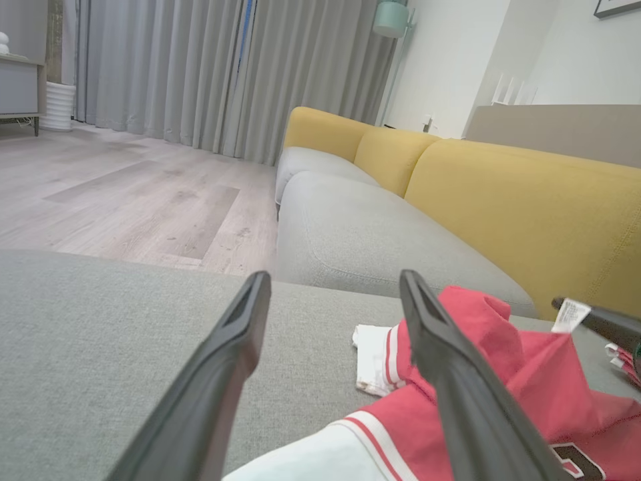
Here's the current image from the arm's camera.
From where this photo was taken, how far away is the surface at (295, 49)? Answer: 3.298 m
How far from the surface at (382, 215) is the surface at (295, 49)? Answer: 2.993 m
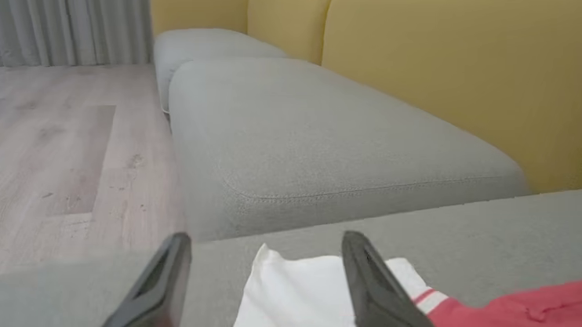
From where this photo was taken, how far away is the surface at (478, 187)? Answer: 0.633 m
How far from the surface at (245, 182) is the surface at (295, 78)? Answer: 0.625 m
